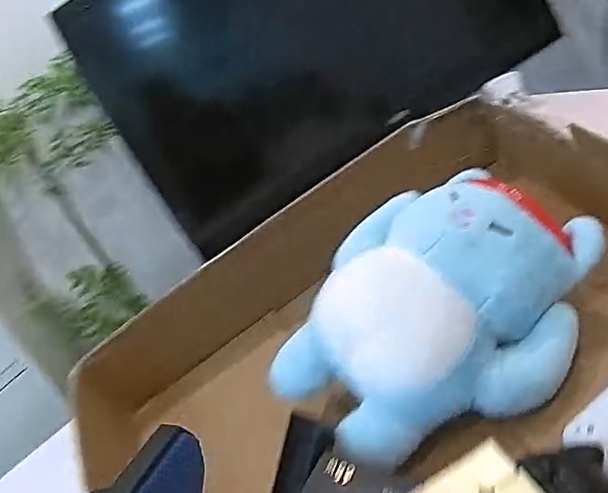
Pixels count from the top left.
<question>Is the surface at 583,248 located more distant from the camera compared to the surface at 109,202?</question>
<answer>No</answer>
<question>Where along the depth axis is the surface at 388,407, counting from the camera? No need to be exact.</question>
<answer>31 centimeters</answer>
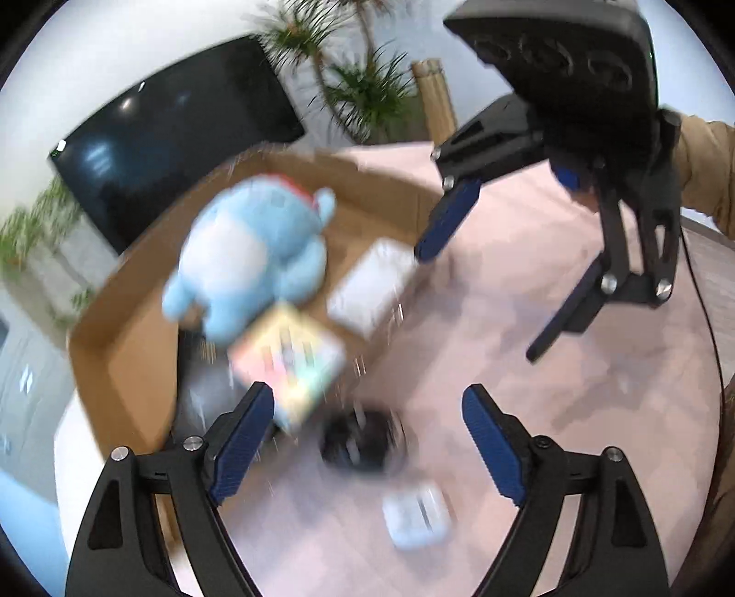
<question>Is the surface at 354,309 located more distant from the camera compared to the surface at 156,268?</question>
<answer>No</answer>
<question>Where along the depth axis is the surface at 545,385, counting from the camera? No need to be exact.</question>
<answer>22 centimeters</answer>
